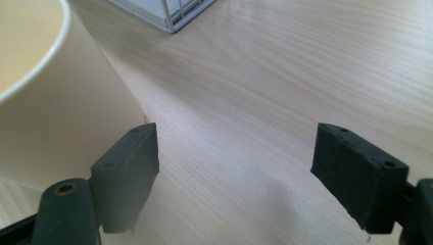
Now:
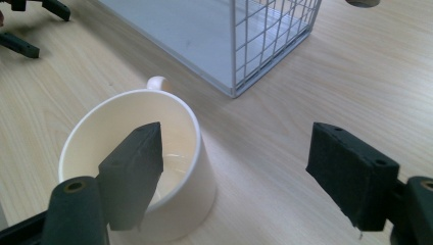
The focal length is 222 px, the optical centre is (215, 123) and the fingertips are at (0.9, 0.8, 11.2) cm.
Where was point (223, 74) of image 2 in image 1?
[156, 5]
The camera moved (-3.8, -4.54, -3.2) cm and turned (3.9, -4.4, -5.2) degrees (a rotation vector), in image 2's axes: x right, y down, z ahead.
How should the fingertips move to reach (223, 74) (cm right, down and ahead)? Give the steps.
Same point in image 1: (156, 5)
Lens distortion: small
With the camera's turn undone = (156, 5) rotated by (-3.9, 4.4, 5.2) degrees = (185, 21)
Parallax in y = 21 - 74 = -53 px
Pixels from centre = 21 - 123 = -102 px
Depth = (focal length * move down - pixels from centre * move ahead) / parallax = (222 * (-4.54) - (-102) * (-3.2)) / (-53) = (-1007.88 - 326.4) / (-53) = -1334.28 / (-53) = 25.2 cm
Right of the camera = (x - centre x) * depth / focal length = (223 - 215) * 25.2 / 222 = 0.9 cm
Down from the camera = (y - centre y) * depth / focal length = (74 - 123) * 25.2 / 222 = -5.6 cm
Offset = (right, down, depth) - fingertips = (0.9, -5.6, 25.2) - (0.9, 0.8, 11.2) = (0.0, -6.4, 14.0) cm
Between the fingers? no
